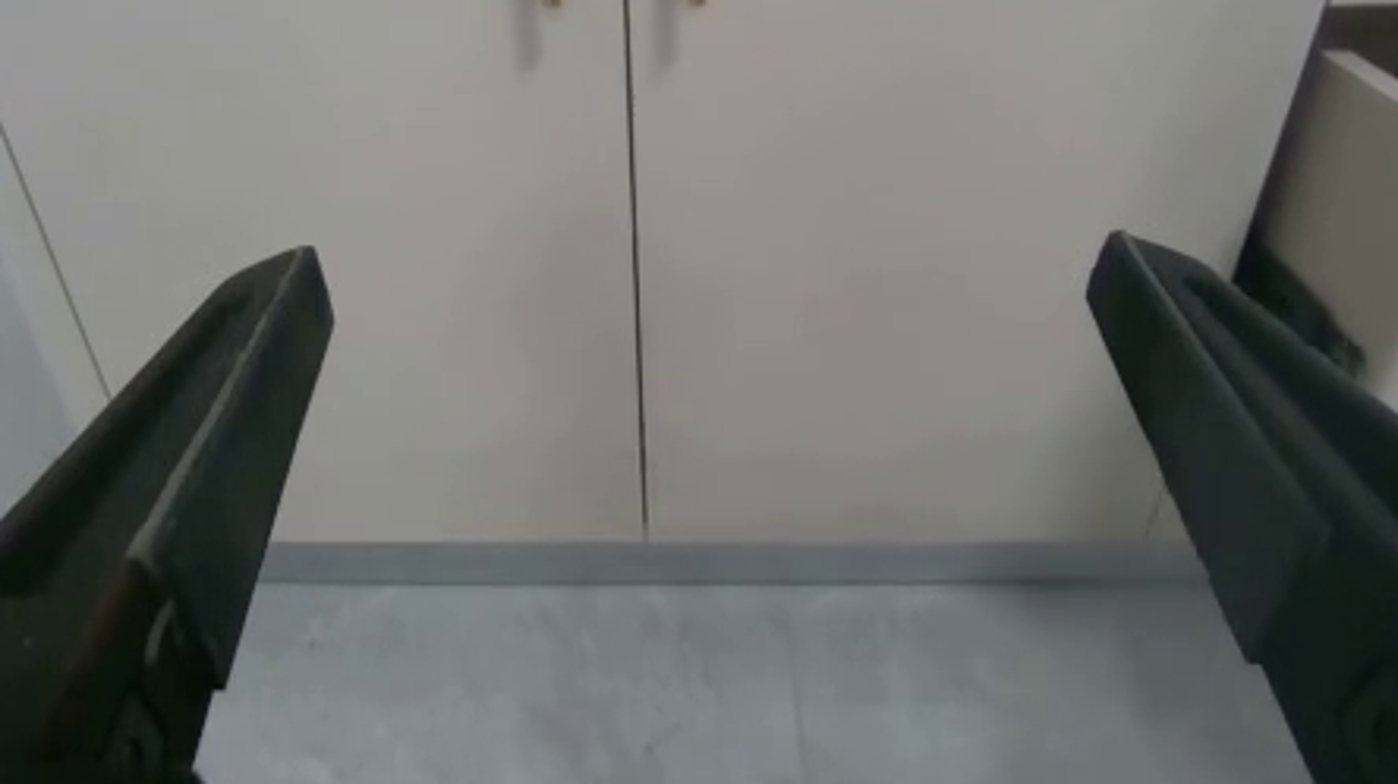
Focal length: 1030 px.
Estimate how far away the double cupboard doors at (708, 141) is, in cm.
62.8
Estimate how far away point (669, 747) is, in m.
0.814
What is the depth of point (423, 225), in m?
0.656
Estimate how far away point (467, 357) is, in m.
0.719
